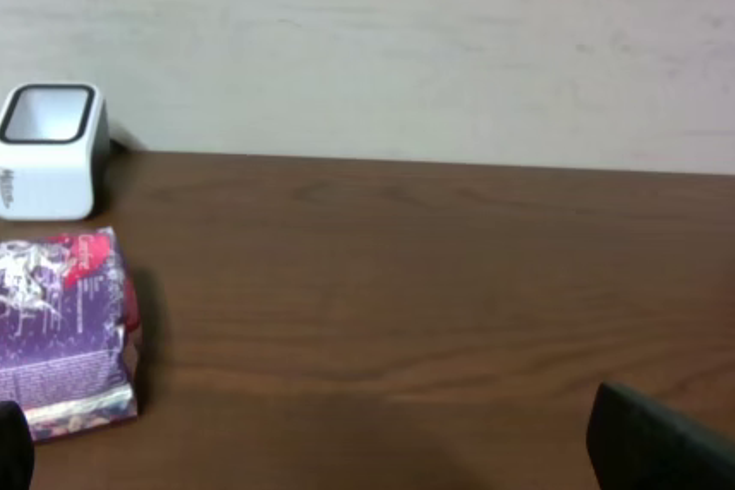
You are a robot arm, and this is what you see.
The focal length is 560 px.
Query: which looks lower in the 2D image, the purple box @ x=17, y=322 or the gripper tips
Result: the gripper tips
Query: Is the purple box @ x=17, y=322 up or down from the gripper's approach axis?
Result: down
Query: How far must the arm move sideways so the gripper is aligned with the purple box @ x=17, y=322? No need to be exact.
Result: left: 14 cm
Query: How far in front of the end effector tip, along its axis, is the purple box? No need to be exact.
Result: approximately 16 cm
